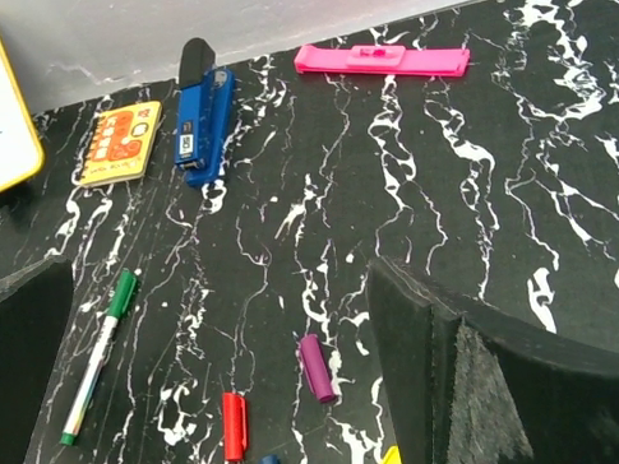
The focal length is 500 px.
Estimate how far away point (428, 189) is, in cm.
37.1
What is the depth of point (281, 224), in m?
0.407
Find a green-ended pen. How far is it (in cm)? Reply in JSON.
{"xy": [126, 283], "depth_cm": 42.8}
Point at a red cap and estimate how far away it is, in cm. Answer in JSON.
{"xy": [235, 411], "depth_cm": 32.7}
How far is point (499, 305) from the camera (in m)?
0.306
